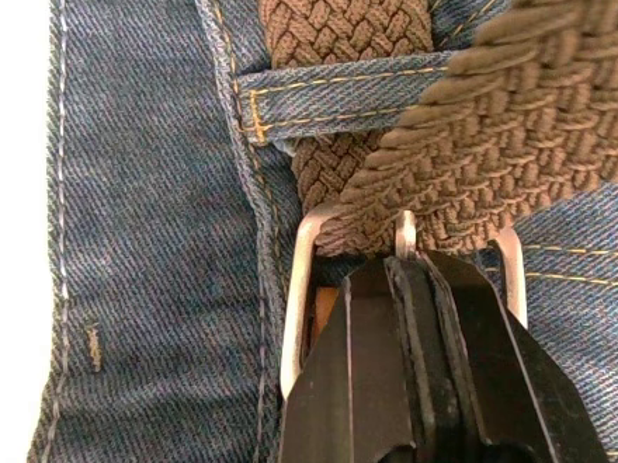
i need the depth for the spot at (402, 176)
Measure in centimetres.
7.9
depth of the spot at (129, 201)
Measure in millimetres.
110
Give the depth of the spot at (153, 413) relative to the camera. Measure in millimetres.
97
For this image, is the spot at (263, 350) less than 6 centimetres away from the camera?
no
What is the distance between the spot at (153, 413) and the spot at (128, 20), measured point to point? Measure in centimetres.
7.9
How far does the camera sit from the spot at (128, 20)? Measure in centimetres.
11.9
